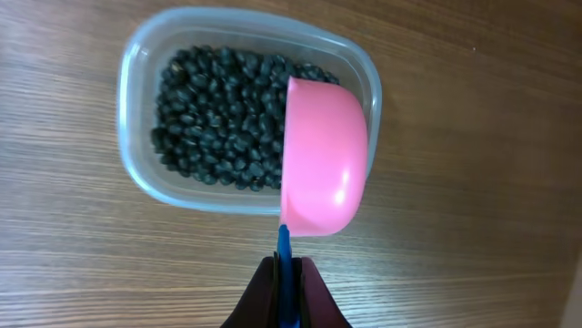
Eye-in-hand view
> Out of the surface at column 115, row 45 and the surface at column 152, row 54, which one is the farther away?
The surface at column 115, row 45
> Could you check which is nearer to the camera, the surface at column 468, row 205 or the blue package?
Blue package not visible
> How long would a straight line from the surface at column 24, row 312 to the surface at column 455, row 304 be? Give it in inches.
17 inches
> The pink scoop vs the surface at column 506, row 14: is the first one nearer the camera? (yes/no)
Yes
